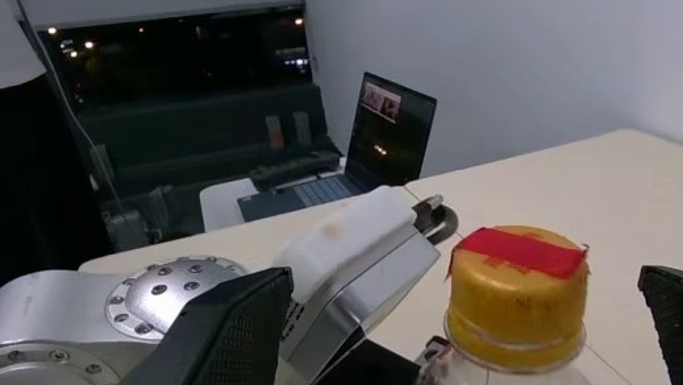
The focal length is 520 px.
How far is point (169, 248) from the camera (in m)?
0.619
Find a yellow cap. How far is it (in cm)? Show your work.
Pixel: (516, 318)
Endpoints: (449, 305), (582, 318)
Span in pixels = sqrt((582 - 449)**2 + (318 - 305)**2) = 134 px
Physical span ~ 2.6 cm
Depth = focal length * physical span / span in pixels = 520 * 2.6 / 134 = 10.1 cm
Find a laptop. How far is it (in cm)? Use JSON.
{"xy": [392, 120], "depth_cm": 89.3}
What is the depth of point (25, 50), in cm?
77.3
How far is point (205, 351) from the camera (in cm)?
6.7
